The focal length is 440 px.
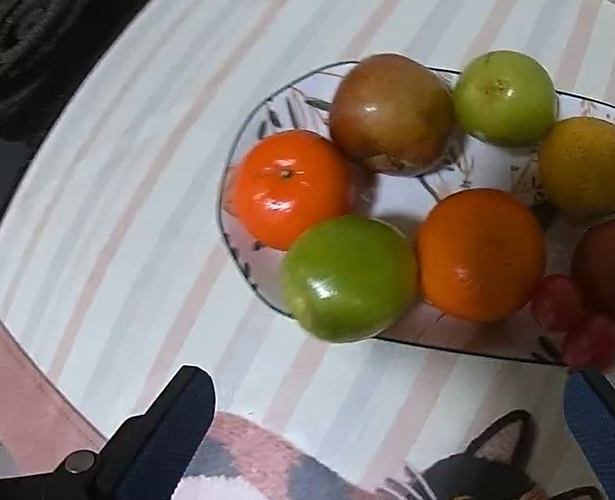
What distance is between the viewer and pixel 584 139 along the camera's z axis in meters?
0.173

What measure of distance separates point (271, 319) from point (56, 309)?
0.174m

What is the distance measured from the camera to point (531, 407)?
0.657 ft

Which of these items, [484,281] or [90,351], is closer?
[484,281]

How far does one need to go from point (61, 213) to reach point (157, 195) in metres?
0.097

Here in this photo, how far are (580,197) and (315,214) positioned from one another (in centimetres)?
13.1

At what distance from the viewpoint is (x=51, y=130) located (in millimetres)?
335

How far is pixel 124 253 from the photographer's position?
28.2 cm

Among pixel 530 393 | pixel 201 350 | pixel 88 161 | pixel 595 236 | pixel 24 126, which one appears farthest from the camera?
pixel 24 126

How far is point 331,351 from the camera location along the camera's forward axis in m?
0.234

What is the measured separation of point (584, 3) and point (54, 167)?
456 millimetres

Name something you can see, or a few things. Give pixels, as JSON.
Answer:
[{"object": "black gas stove", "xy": [23, 44]}]

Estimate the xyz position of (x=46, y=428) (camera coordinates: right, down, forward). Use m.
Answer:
(-0.203, 0.131, 0.266)

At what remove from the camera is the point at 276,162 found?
0.205m

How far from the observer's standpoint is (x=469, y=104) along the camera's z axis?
7.54 inches

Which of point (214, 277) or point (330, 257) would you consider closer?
point (330, 257)

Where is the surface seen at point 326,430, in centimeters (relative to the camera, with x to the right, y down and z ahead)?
(0.8, 9.8, 22.3)

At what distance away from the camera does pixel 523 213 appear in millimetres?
179
